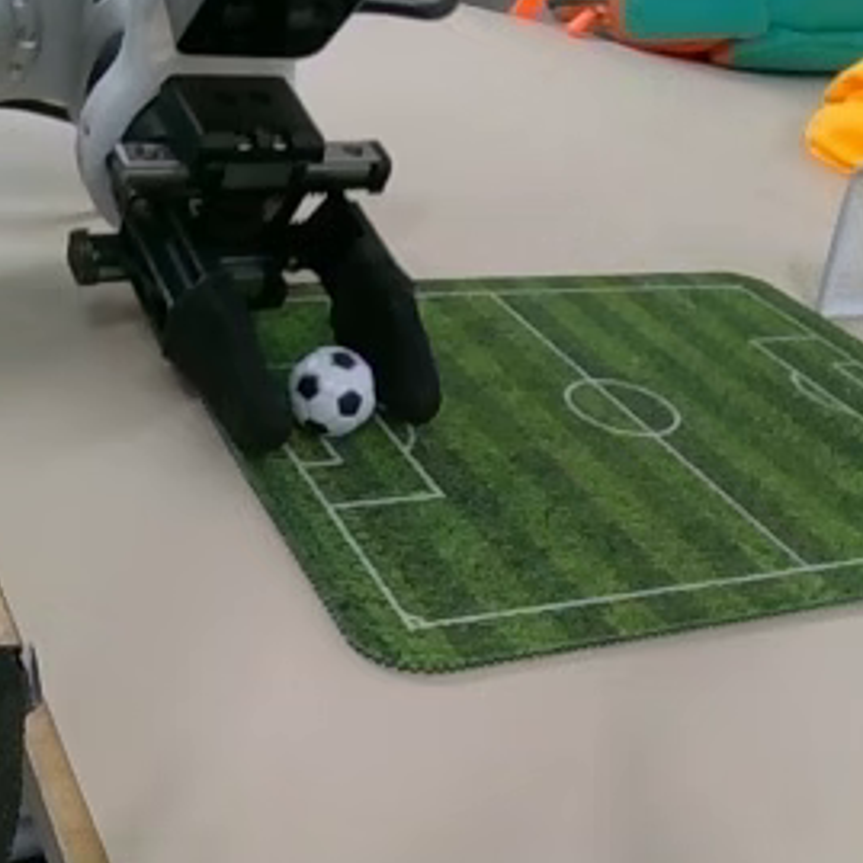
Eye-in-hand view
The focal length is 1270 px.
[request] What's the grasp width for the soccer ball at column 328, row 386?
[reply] 2.2 cm
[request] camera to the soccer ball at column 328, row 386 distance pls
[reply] 32.8 cm
